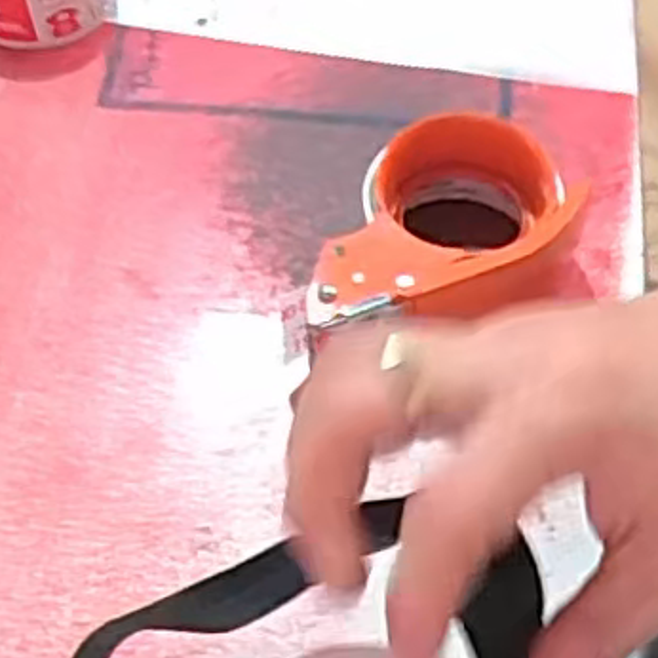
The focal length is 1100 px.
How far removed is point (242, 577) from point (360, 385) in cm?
18.3

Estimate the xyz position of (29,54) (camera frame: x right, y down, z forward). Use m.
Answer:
(-0.162, -0.148, 0.610)

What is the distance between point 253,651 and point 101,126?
292mm

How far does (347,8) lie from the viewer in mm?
670

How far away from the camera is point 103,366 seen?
20.19 inches

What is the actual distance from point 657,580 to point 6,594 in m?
0.301

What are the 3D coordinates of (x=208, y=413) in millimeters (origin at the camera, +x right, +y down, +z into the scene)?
(-54, 39, 499)

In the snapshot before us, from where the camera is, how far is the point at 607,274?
1.749ft

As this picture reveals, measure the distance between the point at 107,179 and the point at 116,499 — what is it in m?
0.175

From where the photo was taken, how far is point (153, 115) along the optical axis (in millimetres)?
592

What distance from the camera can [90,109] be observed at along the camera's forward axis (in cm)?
59.6

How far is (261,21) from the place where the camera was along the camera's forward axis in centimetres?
66.3

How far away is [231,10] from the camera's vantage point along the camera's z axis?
650 mm

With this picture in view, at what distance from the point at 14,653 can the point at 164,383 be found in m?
0.134

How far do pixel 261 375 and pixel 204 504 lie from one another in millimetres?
67

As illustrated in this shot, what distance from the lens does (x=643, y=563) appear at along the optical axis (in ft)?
0.797

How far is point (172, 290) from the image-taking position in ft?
1.751

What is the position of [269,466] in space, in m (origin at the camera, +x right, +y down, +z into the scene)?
(-0.026, 0.061, 0.486)
